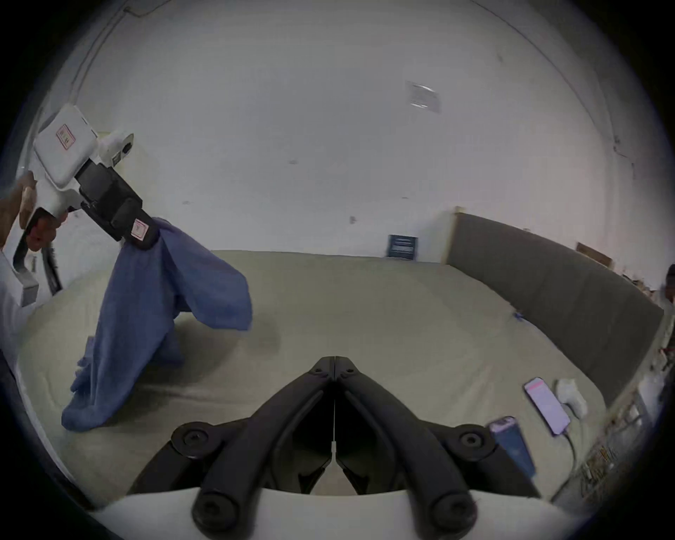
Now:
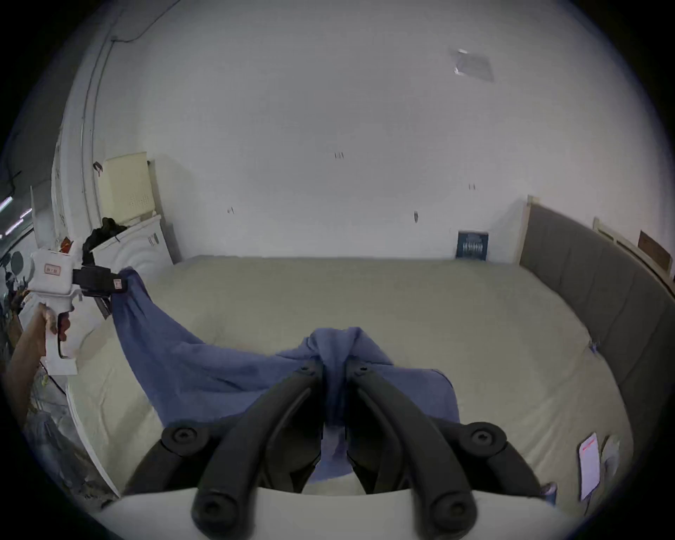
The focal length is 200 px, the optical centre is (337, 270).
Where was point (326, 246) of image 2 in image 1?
[270, 242]
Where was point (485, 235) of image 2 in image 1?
[414, 239]
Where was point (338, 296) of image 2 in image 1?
[280, 277]
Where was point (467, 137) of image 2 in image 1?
[404, 156]
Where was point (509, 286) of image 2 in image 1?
[434, 277]
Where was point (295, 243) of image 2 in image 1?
[242, 238]
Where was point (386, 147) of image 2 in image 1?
[333, 158]
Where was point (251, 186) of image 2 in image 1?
[209, 181]
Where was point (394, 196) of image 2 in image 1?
[335, 201]
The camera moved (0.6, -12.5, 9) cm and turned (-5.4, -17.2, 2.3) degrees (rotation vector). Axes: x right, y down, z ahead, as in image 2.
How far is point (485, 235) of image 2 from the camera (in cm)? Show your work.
In image 1: (414, 239)
Lens distortion: too large to triangulate
Depth ≈ 81.3 cm
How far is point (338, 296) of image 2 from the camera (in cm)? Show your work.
In image 1: (280, 277)
Lens distortion: small
Without the rotation = (280, 277) rotated by (5.4, 17.2, -2.3) degrees = (341, 259)
Shift in y = 259 − 296 = -37 px
Pixels from centre = 259 − 270 = -11 px
Depth = (focal length × move down − pixels from centre × move ahead) / shift = (200 × (-12.5) − (-11) × 9) / (-37) = (-2500 − (-99)) / (-37) = -2401 / (-37) = 64.9 cm
